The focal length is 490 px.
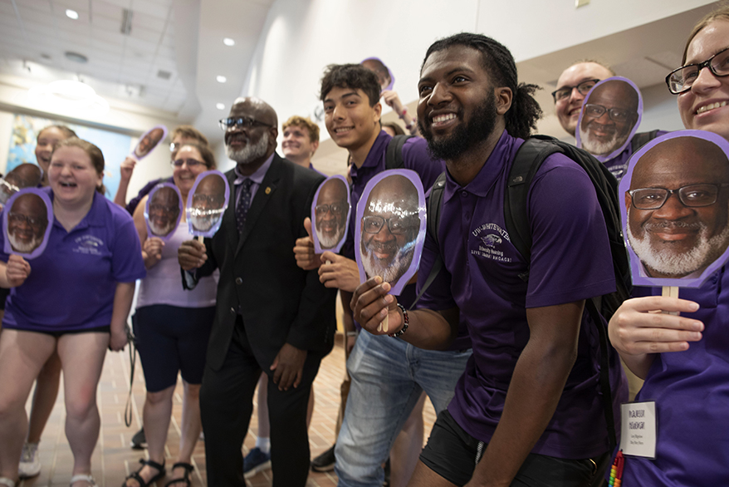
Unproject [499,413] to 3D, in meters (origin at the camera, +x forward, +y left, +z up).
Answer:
(1.21, -0.34, -0.42)

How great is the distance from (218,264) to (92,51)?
398 inches

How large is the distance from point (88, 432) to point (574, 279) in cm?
231

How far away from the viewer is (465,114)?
1260 mm

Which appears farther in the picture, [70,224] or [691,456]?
[70,224]

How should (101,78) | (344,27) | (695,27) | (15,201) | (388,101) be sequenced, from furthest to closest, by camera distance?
(101,78) → (344,27) → (388,101) → (15,201) → (695,27)

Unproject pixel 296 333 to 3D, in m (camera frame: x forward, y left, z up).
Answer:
(2.02, 0.28, -0.37)

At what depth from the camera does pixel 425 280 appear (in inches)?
58.1

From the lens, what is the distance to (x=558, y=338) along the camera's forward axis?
3.47 ft

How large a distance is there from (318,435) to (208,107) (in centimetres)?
1054

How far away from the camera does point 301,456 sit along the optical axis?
206 centimetres

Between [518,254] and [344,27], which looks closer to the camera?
[518,254]

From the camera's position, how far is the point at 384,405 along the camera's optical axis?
173cm

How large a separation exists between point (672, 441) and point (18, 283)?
2506 mm

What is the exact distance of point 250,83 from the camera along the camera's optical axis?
9711 millimetres

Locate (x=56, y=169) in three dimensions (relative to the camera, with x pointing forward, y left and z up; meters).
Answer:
(2.35, 1.48, 0.36)

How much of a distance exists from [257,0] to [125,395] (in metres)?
6.47

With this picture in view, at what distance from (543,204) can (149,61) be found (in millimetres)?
11495

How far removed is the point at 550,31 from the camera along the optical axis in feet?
9.31

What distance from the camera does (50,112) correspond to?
41.2 feet

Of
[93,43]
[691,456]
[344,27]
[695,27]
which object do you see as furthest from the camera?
[93,43]

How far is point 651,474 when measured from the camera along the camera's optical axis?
2.90 ft

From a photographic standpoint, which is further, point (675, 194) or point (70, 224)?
point (70, 224)
